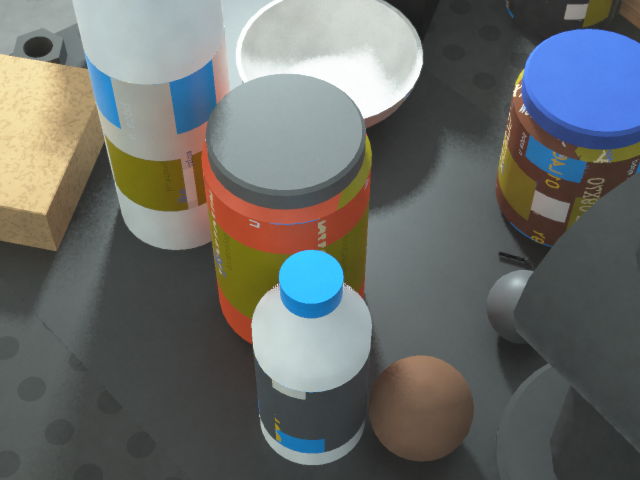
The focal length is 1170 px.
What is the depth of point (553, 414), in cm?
62.4
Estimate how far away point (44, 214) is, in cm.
69.6
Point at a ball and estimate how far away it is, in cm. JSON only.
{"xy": [421, 408], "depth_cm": 60.5}
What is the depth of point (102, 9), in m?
0.57
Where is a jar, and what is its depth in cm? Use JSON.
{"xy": [569, 131], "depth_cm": 64.3}
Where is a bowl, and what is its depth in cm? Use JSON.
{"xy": [336, 49], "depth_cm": 81.9}
